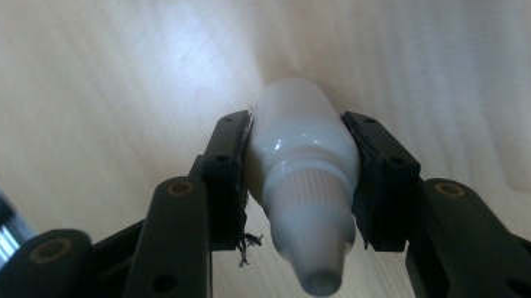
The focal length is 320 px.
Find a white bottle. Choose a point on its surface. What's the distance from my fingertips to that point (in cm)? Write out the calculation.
Where the fingertips would meet: pixel (289, 142), depth ≈ 11.2 cm
White bottle: pixel (301, 154), depth ≈ 7.7 cm
Forward = object depth - fingertip depth = 7.7 - 11.2 = -3.5 cm
Right of the fingertips ≈ 0.0 cm
Down from the fingertips ≈ 0.1 cm
Distance = sqrt(forward^2 + right^2 + down^2) = sqrt((-3.5)^2 + 0.0^2 + 0.1^2) = 3.5 cm
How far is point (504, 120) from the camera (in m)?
0.139
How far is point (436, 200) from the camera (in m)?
0.067
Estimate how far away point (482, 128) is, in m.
0.140
